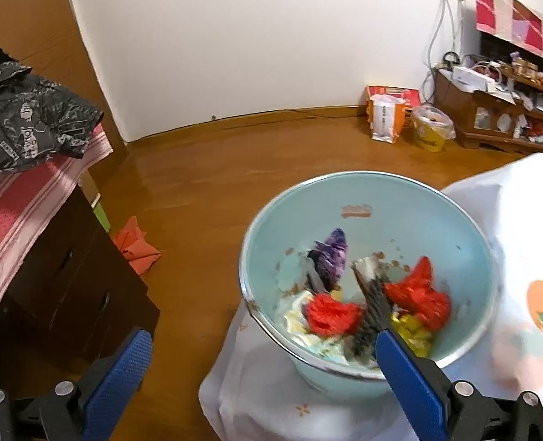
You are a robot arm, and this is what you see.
### What is the depth value of the pale blue bowl at column 466, row 244?
[1] 45.5 centimetres
[2] 10.9 centimetres
[3] 5.4 centimetres
[4] 22.3 centimetres
[4]

### Please determine whether the surface at column 351, row 392 is closer to the camera than the surface at column 156, row 47.
[1] Yes
[2] No
[1]

### Estimate how far from the lens the surface at column 107, row 423 is.
[1] 3.2 centimetres
[2] 10.3 centimetres
[3] 5.8 centimetres
[4] 18.4 centimetres
[3]

### whats closer to the camera the surface at column 228, row 364 or the surface at column 202, row 304
[1] the surface at column 202, row 304
[2] the surface at column 228, row 364
[2]

### How far is the surface at column 335, row 223 from where the picture was taken?
[1] 55.5 centimetres
[2] 32.7 centimetres
[2]

### How far into the scene is the surface at column 233, row 268, counting from the camera?
[1] 101.7 centimetres
[2] 27.4 centimetres
[3] 52.8 centimetres
[4] 196.0 centimetres
[1]

